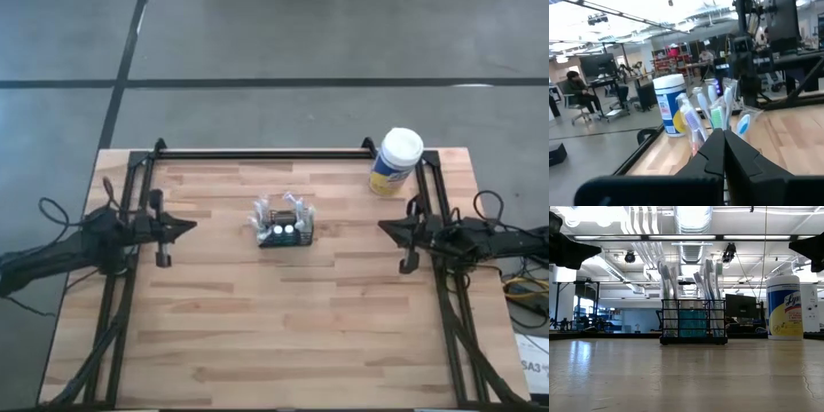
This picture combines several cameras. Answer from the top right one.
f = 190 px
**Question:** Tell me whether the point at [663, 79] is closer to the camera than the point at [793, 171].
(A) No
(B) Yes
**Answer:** A

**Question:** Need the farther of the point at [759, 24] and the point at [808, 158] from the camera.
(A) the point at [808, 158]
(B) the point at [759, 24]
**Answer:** B

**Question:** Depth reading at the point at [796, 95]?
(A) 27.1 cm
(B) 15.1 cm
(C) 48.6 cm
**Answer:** C

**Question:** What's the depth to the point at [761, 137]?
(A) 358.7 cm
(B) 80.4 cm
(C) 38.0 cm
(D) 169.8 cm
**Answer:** C

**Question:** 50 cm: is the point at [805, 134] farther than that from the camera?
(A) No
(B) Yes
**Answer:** A

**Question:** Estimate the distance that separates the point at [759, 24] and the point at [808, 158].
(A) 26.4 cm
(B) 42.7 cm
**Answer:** B

